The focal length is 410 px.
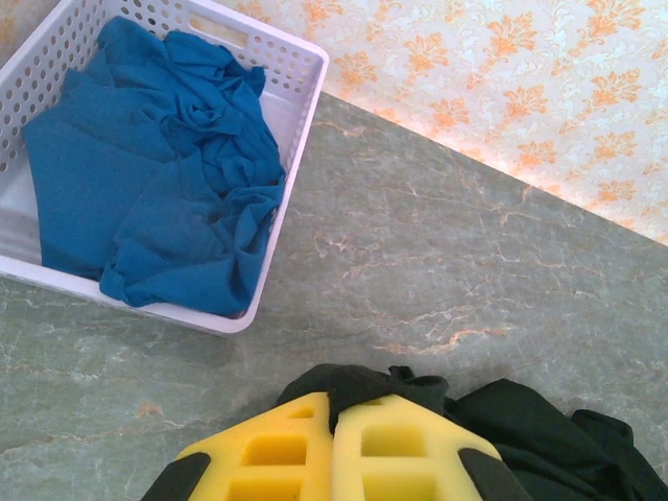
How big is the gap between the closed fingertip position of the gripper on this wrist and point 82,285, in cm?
25.9

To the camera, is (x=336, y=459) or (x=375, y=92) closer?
(x=336, y=459)

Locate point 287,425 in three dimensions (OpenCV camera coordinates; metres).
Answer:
(-0.007, 0.031, 0.073)

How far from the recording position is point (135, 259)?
29.6 cm

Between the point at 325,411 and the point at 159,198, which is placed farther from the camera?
the point at 159,198

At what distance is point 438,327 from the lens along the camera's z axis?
1.509 ft

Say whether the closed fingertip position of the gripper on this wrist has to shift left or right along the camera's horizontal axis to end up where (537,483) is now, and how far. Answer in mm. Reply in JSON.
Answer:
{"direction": "right", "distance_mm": 197}

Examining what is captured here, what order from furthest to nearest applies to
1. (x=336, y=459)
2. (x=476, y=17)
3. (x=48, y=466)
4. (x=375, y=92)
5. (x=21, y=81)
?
(x=375, y=92) > (x=476, y=17) > (x=21, y=81) > (x=48, y=466) > (x=336, y=459)

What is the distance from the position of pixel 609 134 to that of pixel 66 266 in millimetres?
632

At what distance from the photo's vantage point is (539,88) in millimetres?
501

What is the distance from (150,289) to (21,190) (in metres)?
0.194

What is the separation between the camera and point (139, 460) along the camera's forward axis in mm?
324

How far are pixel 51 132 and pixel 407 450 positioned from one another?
41.5 cm

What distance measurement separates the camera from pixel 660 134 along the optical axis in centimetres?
51.5

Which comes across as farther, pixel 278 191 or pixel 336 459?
pixel 278 191

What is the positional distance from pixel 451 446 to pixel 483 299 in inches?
18.26

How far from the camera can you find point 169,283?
29.1 cm

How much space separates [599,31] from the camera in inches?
17.00

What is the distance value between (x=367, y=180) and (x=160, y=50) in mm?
276

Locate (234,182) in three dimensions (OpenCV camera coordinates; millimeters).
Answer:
(-92, -68, 400)

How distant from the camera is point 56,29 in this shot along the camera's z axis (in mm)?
376

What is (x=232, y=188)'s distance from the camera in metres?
0.400

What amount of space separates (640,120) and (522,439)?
1.356ft

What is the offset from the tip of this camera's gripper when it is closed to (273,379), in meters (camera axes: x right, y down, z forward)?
(-0.052, 0.084, 0.288)

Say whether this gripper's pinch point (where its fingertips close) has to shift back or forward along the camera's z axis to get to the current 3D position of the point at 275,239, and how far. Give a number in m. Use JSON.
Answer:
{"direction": "forward", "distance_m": 0.253}

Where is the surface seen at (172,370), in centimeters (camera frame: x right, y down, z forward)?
(-13.7, 10.4, 35.8)

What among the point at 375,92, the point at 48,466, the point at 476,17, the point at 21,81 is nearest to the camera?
the point at 48,466
